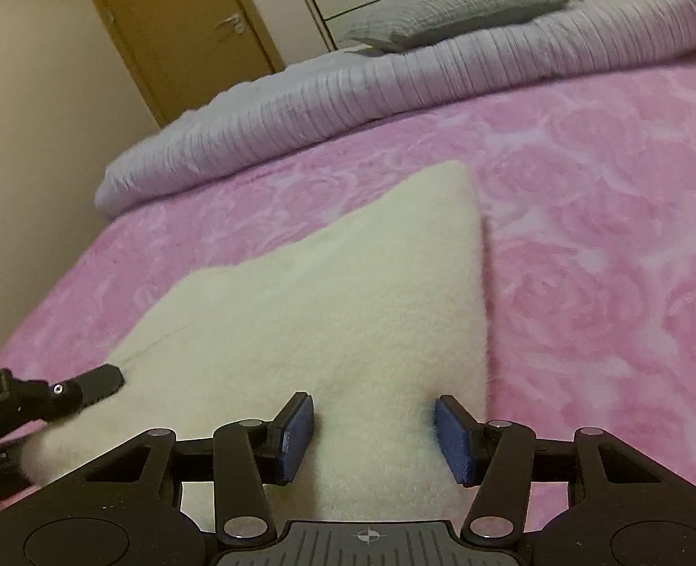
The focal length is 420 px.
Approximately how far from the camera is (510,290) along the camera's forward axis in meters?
0.257

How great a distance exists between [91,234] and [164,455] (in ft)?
6.570

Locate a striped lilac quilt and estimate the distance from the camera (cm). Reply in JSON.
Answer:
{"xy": [425, 80], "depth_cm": 61.7}

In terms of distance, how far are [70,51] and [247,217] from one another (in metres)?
1.846

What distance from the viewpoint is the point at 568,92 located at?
50.5cm

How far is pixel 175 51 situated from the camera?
173.3 cm

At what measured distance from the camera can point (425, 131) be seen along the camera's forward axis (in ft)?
1.873

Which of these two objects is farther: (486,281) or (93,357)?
(93,357)

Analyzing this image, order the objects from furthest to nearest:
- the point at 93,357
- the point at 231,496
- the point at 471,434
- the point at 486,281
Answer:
the point at 93,357 → the point at 486,281 → the point at 471,434 → the point at 231,496

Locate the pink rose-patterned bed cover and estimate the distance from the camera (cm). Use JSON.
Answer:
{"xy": [649, 282], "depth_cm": 20.9}

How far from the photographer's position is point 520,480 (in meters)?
0.068

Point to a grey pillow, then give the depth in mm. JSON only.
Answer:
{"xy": [453, 10], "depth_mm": 606}

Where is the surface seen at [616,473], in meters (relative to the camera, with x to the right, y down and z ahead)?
(0.056, 0.039, 0.068)

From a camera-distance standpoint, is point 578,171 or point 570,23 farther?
point 570,23

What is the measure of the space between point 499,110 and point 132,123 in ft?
6.570

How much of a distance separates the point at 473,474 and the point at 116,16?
2438mm

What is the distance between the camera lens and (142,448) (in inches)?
3.13

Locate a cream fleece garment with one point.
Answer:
(335, 310)

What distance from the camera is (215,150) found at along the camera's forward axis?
30.32 inches

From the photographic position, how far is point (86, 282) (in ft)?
2.300

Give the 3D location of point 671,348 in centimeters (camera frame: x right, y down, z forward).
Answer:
(16.6, 3.1, 16.8)
